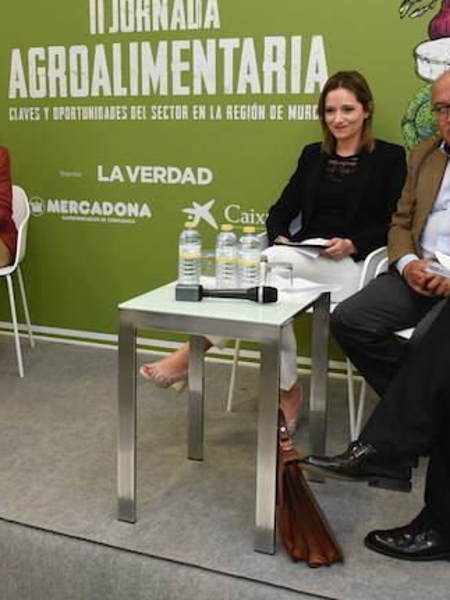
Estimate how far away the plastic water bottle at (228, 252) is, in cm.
246.9
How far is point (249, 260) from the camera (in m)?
2.46
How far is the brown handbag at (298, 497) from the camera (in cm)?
223.2
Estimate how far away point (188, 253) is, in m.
2.46
